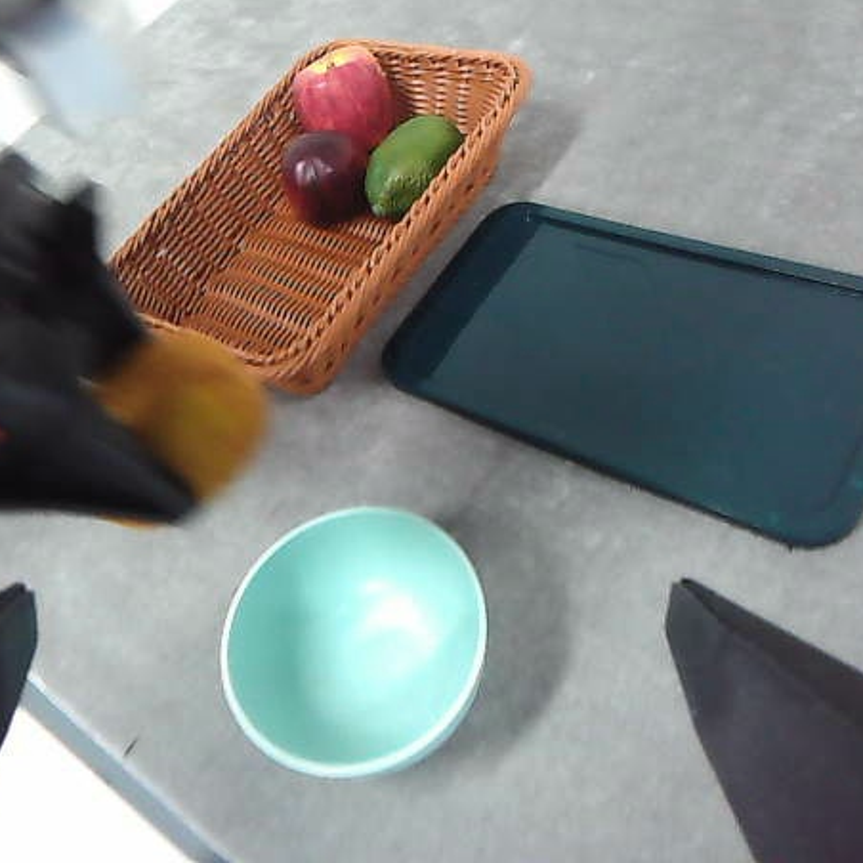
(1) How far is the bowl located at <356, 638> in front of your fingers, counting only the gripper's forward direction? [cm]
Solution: 24.8
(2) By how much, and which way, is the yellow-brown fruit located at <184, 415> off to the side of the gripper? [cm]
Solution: 5.6 to the left
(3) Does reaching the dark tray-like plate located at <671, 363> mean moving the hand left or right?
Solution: right
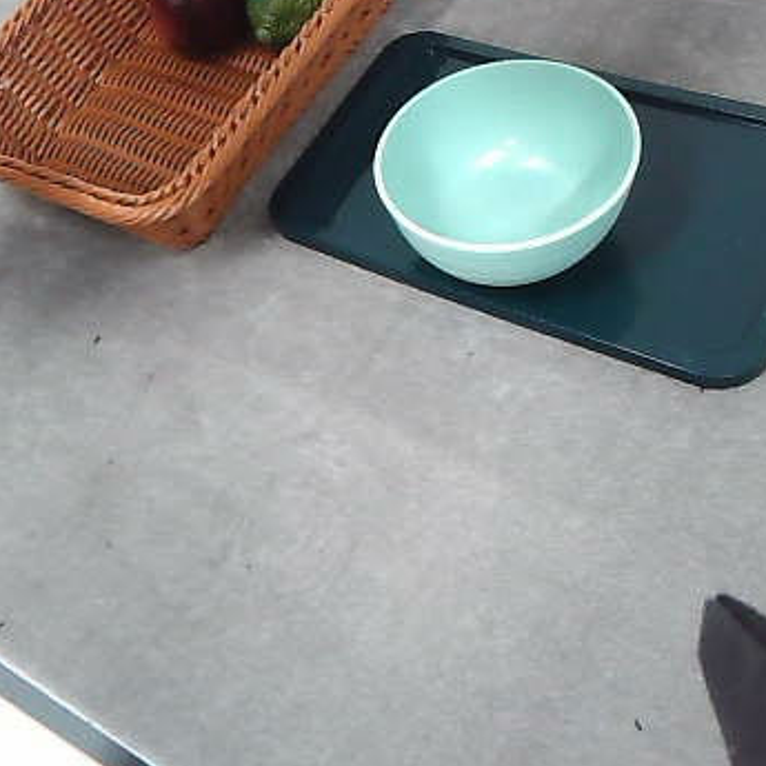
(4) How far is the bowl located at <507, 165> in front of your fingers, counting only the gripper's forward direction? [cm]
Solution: 41.0
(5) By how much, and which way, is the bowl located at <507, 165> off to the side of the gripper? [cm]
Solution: 8.8 to the right
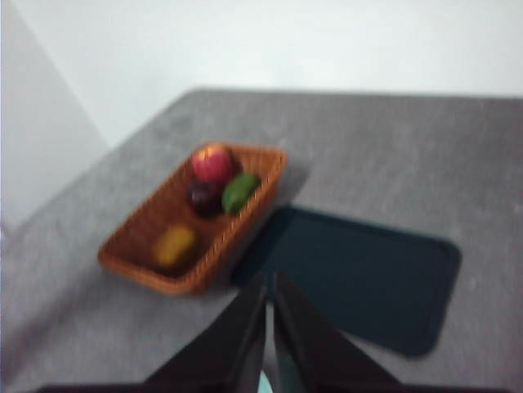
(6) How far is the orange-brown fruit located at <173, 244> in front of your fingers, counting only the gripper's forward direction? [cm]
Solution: 36.0
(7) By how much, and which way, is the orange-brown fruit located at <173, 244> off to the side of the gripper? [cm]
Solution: 13.4 to the left
